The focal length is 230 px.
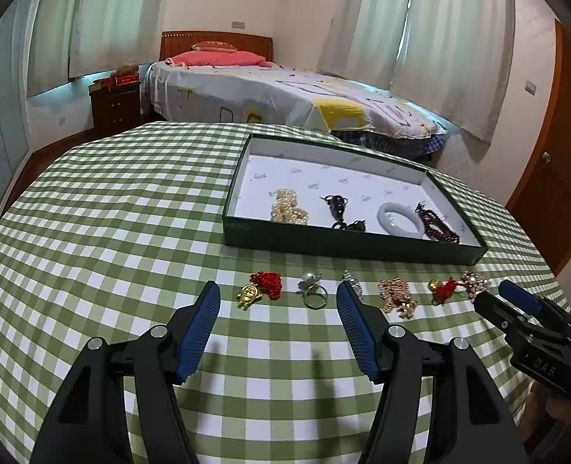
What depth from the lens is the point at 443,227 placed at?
288mm

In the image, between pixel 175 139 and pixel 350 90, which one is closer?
pixel 175 139

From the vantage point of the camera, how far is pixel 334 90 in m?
0.868

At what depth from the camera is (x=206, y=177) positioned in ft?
0.946

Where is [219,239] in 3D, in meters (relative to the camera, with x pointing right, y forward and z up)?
(-0.062, 0.213, -0.007)

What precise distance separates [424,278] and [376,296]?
73mm

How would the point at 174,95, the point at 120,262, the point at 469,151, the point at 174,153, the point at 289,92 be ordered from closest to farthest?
the point at 120,262 < the point at 174,153 < the point at 289,92 < the point at 174,95 < the point at 469,151

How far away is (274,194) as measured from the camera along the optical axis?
28.0 centimetres

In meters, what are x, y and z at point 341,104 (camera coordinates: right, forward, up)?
(0.162, 0.578, 0.362)

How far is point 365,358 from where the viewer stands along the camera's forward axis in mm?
73

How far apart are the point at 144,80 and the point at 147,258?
2300 millimetres

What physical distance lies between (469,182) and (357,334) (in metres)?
1.902

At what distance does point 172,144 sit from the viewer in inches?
14.12

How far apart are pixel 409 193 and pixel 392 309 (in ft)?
0.813

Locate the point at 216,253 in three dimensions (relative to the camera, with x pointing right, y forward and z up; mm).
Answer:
(-61, 200, -19)

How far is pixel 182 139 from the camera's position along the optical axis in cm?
37.4

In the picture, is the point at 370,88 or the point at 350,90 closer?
the point at 350,90

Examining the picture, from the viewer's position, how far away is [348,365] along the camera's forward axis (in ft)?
0.466

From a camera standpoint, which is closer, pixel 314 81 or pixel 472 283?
pixel 472 283

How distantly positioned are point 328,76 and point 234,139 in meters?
1.928

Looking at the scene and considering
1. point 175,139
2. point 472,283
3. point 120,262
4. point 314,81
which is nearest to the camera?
point 120,262

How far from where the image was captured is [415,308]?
18.4 cm

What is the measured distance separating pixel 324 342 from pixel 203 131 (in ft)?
1.354
